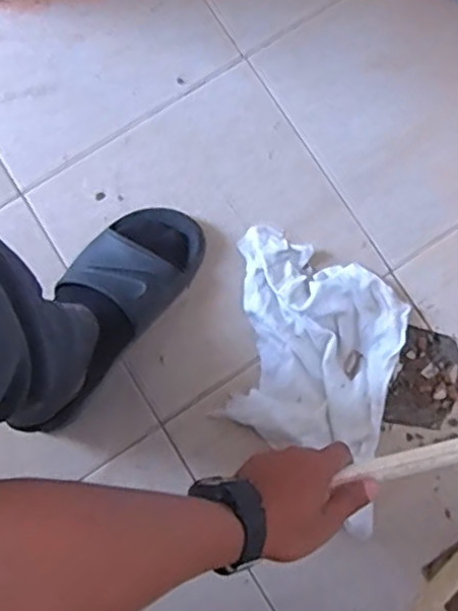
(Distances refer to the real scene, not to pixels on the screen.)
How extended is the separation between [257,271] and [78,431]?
0.25m

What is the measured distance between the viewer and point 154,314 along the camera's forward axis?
0.71 m

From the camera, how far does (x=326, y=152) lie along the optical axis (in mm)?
714

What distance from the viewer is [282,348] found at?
703mm

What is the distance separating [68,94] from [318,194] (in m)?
0.31

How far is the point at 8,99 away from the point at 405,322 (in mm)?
516

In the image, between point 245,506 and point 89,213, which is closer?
point 245,506

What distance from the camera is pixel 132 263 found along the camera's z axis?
2.220ft

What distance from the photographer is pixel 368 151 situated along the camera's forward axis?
0.71m

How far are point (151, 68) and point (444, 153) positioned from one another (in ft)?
1.16

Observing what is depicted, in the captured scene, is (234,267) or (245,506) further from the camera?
(234,267)

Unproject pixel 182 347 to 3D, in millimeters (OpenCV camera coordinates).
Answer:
(-49, 43, 713)

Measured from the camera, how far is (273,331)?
2.307 feet

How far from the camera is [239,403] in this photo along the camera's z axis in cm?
68.2

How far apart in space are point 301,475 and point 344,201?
31.0 cm

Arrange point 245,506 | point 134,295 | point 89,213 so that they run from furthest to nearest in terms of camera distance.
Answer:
point 89,213, point 134,295, point 245,506

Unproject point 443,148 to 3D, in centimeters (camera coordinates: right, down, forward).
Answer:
(24.9, -18.2, 71.6)

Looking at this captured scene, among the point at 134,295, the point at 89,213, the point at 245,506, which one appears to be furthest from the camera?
the point at 89,213

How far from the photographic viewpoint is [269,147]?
28.12 inches

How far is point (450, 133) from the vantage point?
71.8 cm

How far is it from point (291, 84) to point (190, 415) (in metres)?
0.39

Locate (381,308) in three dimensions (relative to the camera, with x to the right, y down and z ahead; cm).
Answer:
(16.4, 0.2, 68.7)

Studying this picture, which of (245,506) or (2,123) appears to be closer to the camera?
(245,506)
